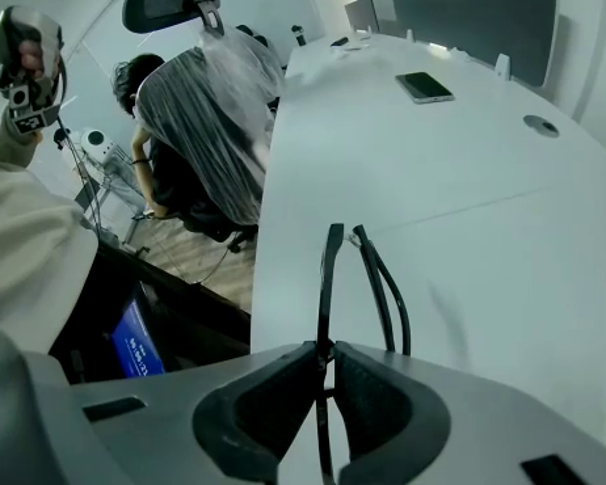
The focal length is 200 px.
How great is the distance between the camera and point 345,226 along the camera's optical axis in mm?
217

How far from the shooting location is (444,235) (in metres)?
0.165

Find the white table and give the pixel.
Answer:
(518, 249)

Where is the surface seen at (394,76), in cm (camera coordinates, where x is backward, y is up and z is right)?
(-37.9, 42.6, 22.1)

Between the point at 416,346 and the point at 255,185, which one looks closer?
the point at 416,346

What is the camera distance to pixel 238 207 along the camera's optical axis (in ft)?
2.299

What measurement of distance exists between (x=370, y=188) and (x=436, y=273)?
5.08 inches

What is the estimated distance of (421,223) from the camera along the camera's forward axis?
0.180 metres

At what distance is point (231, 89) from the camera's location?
473 mm

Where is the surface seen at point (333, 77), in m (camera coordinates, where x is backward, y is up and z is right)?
(-0.499, 0.511, 0.084)

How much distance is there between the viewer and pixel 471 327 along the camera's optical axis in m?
0.118

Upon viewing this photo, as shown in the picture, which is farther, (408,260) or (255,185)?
(255,185)

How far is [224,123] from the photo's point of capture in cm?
50.8

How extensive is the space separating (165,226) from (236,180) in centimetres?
207.5

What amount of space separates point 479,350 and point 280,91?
770 millimetres

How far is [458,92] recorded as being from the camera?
26.4cm

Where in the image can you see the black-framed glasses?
(329, 283)

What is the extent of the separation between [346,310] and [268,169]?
10.87 inches

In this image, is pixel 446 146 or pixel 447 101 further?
pixel 447 101
